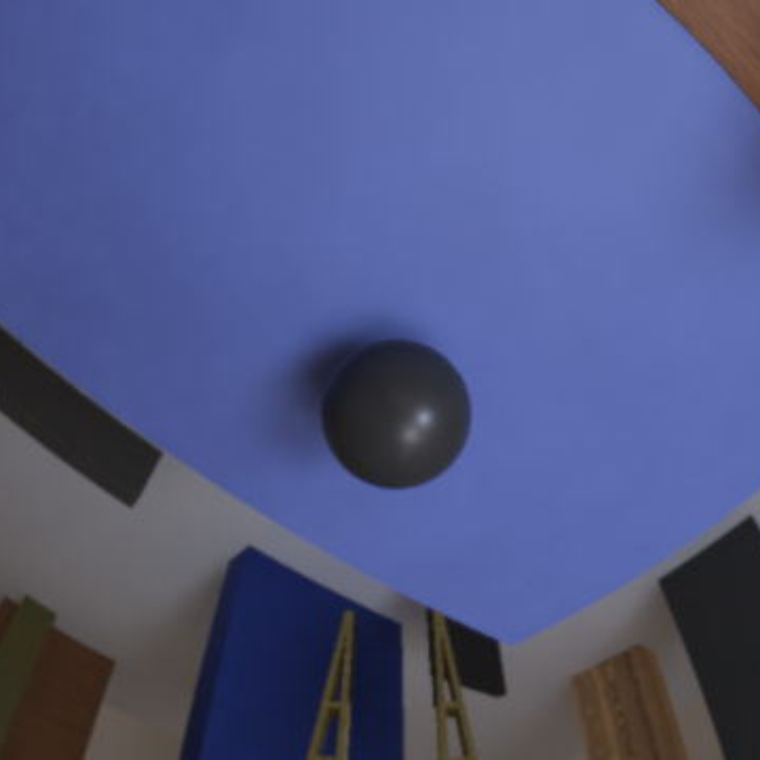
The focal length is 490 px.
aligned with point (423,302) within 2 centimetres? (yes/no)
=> no
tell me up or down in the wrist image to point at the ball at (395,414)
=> up
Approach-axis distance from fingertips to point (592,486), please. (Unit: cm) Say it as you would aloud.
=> fourteen centimetres
